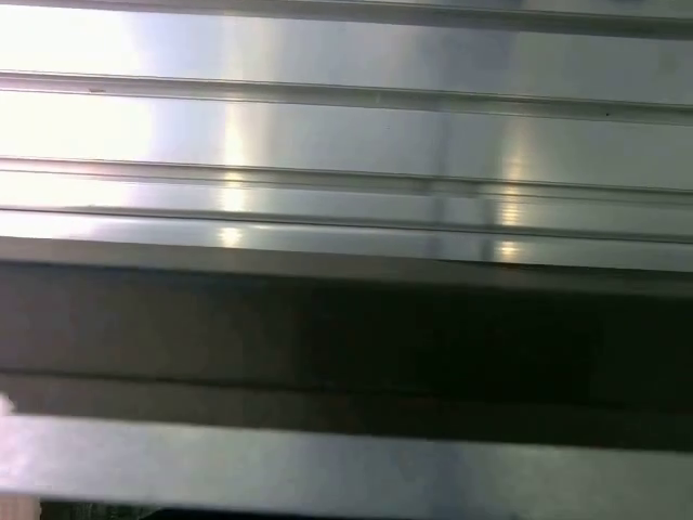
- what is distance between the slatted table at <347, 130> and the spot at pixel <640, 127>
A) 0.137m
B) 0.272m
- A)
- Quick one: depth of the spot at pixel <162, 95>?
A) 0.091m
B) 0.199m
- B)
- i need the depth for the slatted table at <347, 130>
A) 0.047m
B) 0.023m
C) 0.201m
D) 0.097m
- C)
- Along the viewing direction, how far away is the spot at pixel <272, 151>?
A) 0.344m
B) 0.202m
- B)
